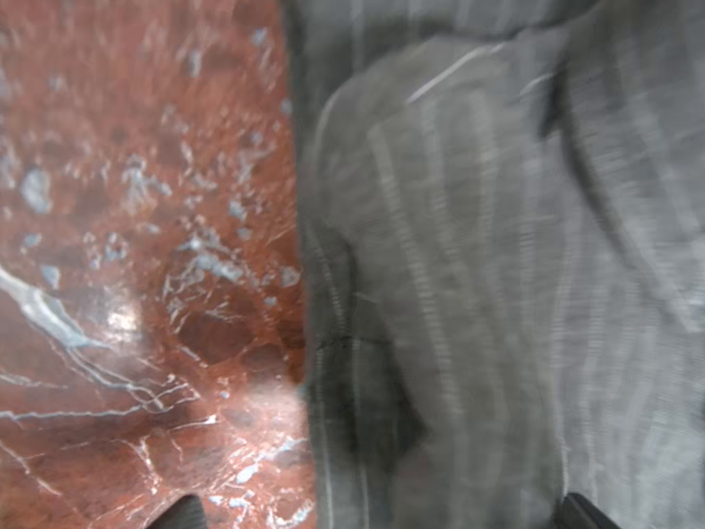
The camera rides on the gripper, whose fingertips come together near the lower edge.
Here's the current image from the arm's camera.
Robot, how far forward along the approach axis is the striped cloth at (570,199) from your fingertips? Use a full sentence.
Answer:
The fingertips would draw even with the striped cloth at (570,199) after a forward move of 3.2 centimetres.
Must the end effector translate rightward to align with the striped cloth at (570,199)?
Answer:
Yes.
